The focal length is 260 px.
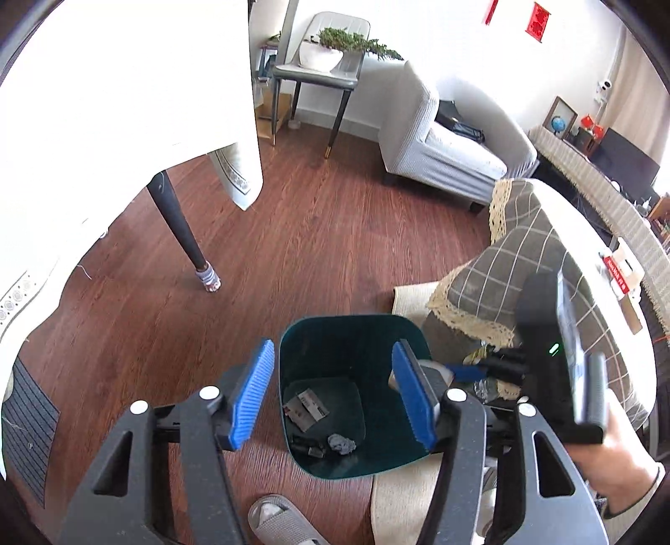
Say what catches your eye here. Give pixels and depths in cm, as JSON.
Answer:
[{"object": "bin", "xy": [356, 330], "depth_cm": 40.8}, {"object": "white label", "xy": [311, 406], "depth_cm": 51.4}, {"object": "grey crumpled wad", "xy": [341, 443], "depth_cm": 45.9}]

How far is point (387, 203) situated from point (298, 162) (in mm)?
471

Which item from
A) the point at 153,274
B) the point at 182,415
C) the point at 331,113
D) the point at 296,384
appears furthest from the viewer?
the point at 331,113

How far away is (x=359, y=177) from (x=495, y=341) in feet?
3.405

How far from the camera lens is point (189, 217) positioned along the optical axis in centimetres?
77.9

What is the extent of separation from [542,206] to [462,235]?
909 mm

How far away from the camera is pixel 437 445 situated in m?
0.066

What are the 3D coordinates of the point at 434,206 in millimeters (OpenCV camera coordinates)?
(501, -353, 1175)

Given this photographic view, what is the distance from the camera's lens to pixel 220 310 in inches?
24.27

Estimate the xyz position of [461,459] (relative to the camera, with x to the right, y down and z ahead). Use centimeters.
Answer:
(3.5, 4.9, 5.1)

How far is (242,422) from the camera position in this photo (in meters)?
0.077

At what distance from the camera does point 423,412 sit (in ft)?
0.256

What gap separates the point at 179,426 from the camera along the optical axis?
6.6 centimetres

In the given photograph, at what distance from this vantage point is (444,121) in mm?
1010

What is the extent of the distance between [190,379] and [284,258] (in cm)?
43.9

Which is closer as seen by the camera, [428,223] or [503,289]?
[503,289]

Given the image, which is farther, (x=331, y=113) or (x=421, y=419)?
(x=331, y=113)

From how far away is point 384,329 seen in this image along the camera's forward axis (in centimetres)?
40.8
